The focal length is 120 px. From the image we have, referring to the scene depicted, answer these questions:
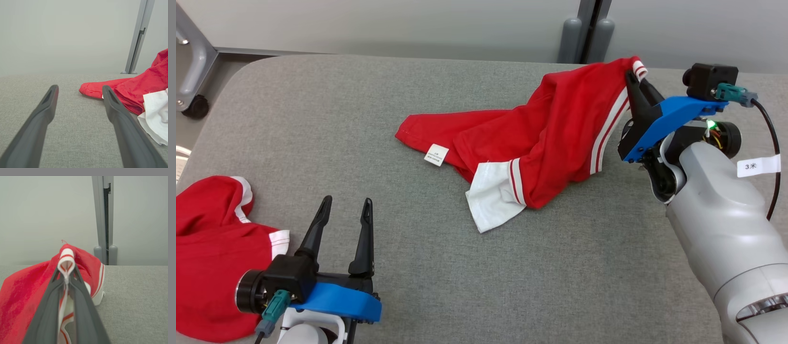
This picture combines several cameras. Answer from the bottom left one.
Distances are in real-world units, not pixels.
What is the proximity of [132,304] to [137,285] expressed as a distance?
0.05 m

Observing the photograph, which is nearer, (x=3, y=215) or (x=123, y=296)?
(x=123, y=296)

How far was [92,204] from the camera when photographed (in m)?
0.44

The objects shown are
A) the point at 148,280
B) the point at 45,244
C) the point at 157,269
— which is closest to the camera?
the point at 148,280

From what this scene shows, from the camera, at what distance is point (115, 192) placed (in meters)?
0.40

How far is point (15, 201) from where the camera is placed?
0.47 metres

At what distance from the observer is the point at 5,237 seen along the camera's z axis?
644mm

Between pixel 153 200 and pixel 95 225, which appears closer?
pixel 153 200

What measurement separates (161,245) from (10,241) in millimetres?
797

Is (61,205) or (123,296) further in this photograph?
(61,205)

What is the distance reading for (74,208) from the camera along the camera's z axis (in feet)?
1.51

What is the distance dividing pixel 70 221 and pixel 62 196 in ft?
0.34

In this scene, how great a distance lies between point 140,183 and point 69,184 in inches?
9.14

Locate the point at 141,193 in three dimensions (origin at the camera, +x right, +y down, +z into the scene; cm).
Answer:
(18.8, -21.9, 39.6)

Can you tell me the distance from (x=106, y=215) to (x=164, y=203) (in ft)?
0.62

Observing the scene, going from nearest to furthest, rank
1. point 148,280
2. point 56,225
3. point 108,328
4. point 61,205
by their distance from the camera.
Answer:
point 108,328
point 148,280
point 61,205
point 56,225

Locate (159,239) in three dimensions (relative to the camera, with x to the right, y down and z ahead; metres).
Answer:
(0.302, -0.084, 0.499)

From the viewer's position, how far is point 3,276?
0.35 meters

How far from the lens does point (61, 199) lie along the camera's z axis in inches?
17.52

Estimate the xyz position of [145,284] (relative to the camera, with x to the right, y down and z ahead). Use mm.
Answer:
(130, 51, 261)

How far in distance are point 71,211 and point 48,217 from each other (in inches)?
4.60

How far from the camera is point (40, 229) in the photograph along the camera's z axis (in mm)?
559

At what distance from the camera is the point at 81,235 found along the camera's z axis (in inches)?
21.47
